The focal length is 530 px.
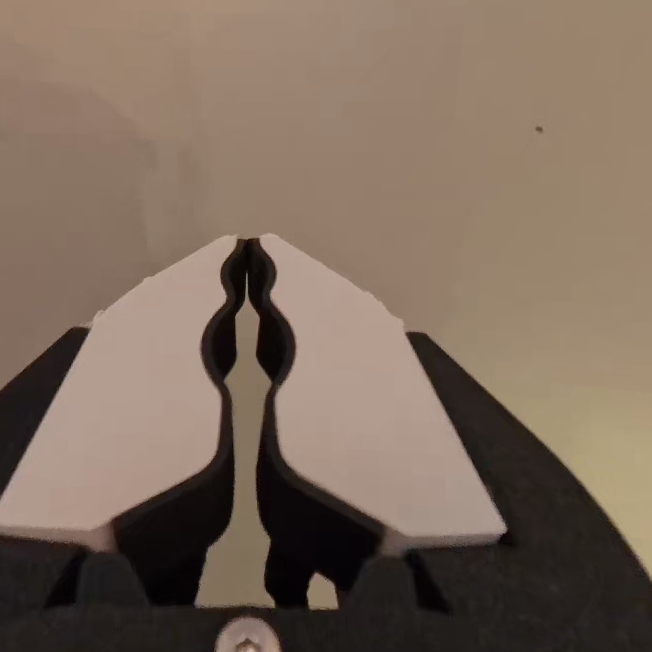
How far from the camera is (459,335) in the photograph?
0.648ft

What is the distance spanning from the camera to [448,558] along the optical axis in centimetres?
6.7

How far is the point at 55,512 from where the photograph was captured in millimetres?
62

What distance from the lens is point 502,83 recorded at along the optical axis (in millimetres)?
181

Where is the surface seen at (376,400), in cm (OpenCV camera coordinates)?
(0.7, 1.1, 8.4)

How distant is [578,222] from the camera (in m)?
0.193

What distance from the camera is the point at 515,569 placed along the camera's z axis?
2.63 inches

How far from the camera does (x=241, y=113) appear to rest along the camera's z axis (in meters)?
0.174

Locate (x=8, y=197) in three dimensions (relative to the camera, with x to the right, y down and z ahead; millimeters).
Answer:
(-113, -46, 170)

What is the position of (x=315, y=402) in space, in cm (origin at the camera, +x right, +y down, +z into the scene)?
(-0.3, 1.1, 8.2)

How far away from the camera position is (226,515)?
77mm

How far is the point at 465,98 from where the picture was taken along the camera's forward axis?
0.181 metres
